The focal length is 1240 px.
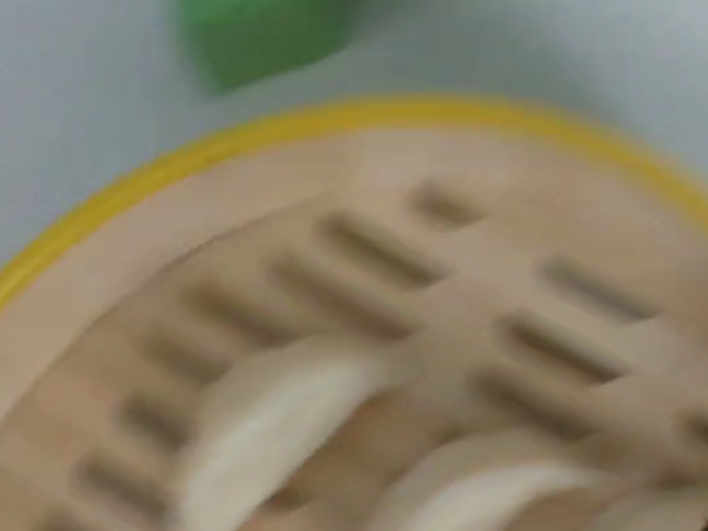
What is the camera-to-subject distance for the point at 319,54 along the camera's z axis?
345mm

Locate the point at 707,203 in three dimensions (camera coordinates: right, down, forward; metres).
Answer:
(0.071, -0.013, 0.244)

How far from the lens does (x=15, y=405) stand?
0.987ft

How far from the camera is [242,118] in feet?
1.14

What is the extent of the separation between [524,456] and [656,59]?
12.2 centimetres

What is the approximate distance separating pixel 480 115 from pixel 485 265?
4.1 cm

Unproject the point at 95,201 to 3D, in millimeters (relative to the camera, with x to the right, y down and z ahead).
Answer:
(-54, -13, 276)

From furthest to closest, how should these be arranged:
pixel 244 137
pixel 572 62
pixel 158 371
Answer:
pixel 572 62
pixel 158 371
pixel 244 137

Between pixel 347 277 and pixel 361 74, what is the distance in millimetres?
74

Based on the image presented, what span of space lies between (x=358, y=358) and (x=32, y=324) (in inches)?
2.82

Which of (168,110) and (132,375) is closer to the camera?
(132,375)

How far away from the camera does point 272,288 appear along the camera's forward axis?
296 millimetres

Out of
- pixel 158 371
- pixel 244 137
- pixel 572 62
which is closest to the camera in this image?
pixel 244 137

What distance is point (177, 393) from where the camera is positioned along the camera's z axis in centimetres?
29.6

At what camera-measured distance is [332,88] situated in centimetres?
34.3

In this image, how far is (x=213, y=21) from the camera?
0.32 metres

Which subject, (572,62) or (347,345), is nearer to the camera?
(347,345)

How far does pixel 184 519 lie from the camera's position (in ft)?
0.90

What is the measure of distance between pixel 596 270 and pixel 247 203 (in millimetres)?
79

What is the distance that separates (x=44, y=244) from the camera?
0.28 m

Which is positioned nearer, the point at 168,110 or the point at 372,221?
the point at 372,221

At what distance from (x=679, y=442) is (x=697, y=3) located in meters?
0.13

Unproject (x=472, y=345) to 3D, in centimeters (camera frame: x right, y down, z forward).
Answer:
(2.7, 1.8, 28.2)
